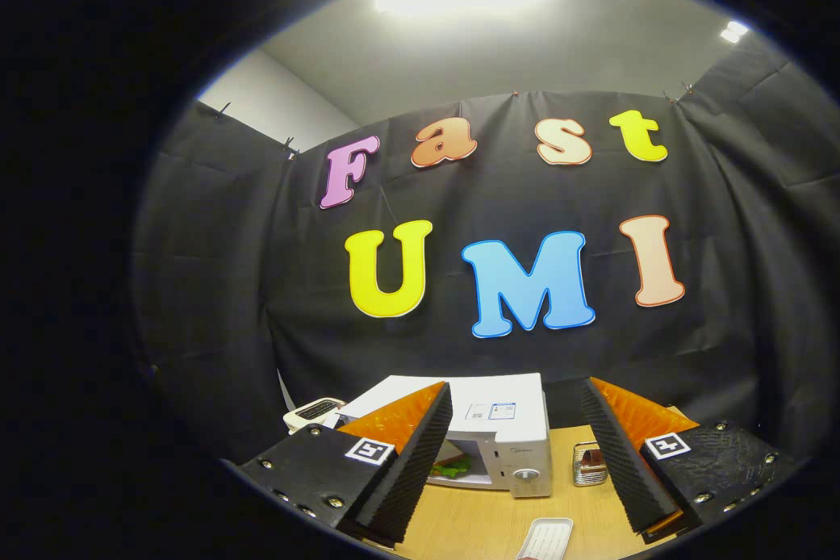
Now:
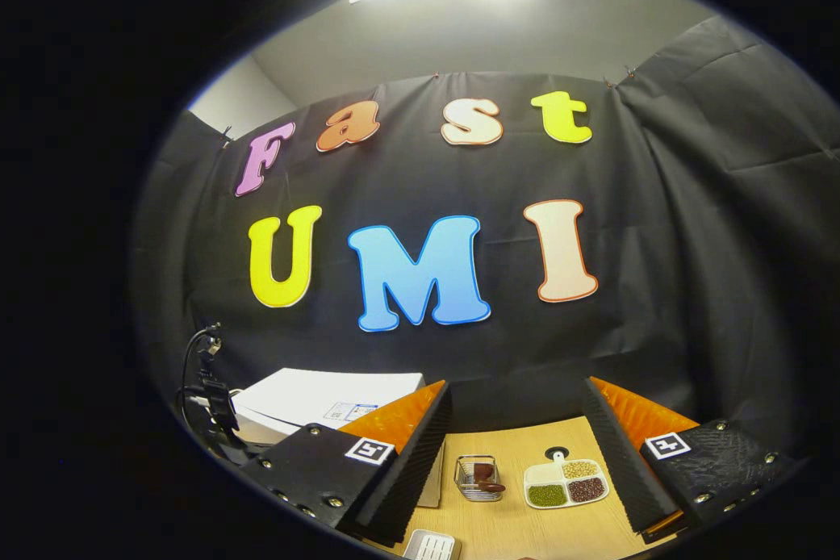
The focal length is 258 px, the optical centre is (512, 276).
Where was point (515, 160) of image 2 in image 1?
[606, 179]
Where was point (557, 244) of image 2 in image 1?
[649, 256]
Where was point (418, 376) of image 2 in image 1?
[536, 376]
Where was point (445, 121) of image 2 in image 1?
[539, 141]
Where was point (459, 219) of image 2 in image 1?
[567, 235]
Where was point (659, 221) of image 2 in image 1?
[730, 232]
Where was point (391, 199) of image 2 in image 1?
[500, 215]
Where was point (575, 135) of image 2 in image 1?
[654, 154]
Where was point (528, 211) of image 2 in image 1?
[623, 226]
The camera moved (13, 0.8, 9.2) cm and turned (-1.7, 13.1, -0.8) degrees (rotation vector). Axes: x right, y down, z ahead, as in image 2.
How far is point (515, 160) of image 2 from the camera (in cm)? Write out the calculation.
Same point in image 1: (606, 179)
Lens distortion: too large to triangulate
Depth ≈ 68.0 cm
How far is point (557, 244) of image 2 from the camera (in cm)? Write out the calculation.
Same point in image 1: (649, 256)
Lens distortion: too large to triangulate
Depth ≈ 67.9 cm
